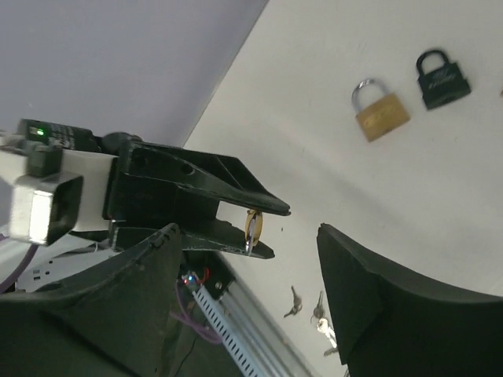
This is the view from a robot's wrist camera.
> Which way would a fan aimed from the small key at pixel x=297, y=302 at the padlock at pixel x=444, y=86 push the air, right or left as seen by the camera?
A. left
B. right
B
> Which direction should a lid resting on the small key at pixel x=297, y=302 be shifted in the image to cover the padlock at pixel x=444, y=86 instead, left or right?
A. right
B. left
A
